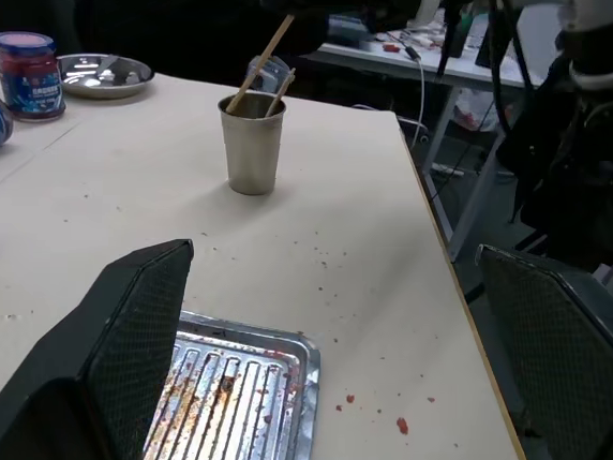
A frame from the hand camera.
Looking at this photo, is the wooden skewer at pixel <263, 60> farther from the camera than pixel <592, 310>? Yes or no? yes
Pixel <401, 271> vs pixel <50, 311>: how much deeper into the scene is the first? 94 mm
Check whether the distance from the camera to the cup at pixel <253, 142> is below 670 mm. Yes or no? yes
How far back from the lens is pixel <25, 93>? 474 mm
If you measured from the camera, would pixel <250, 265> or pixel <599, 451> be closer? pixel <599, 451>
